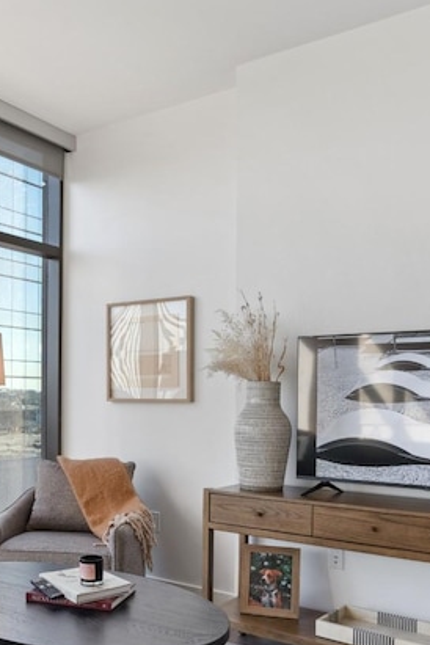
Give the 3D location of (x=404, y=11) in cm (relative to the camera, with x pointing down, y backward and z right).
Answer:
(-134, -346, 80)

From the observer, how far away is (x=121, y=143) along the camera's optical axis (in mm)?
4545

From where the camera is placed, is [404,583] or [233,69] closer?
[404,583]

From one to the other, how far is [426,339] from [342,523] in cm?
82

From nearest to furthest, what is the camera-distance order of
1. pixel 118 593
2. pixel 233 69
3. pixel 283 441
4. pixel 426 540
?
1. pixel 118 593
2. pixel 426 540
3. pixel 283 441
4. pixel 233 69

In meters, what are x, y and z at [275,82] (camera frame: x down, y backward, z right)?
(-1.17, -3.80, 0.28)

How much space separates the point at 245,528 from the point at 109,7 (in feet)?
7.66

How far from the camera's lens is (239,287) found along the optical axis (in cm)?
381

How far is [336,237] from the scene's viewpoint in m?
3.55

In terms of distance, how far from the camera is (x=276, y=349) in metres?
3.63

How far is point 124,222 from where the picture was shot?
4.47 m

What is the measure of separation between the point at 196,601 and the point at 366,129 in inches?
89.6

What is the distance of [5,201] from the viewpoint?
4346 millimetres

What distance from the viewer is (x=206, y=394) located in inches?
159

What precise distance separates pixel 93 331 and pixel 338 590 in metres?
2.13

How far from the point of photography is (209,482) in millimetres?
3976

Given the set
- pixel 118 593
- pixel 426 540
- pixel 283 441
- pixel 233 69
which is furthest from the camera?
pixel 233 69

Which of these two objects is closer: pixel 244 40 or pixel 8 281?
pixel 244 40

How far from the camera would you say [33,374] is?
450cm

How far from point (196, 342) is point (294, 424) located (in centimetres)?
85

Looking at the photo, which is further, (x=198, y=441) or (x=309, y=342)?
(x=198, y=441)

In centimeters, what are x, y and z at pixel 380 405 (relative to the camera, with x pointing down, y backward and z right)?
(36, -315, 69)

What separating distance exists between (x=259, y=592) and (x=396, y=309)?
140cm
